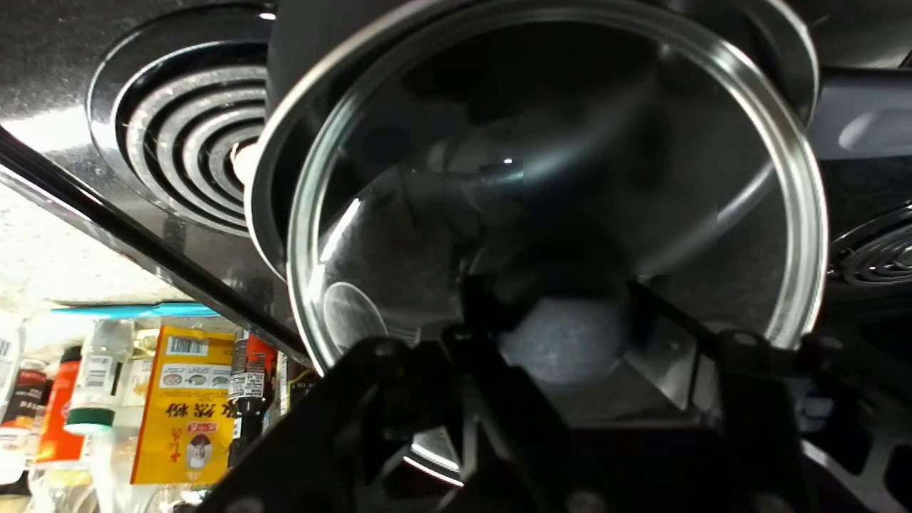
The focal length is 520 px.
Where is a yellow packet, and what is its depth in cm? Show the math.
Pixel: (188, 422)
Endpoints: (177, 482), (203, 331)
Size in pixels = sqrt((203 - 177)**2 + (482 - 331)**2) = 153 px
Physical size ~ 16.4 cm
Distance = focal length * physical size / size in pixels = 520 * 16.4 / 153 = 55.7 cm
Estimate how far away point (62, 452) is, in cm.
58.2
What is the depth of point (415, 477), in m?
0.592
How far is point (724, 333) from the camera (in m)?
0.128
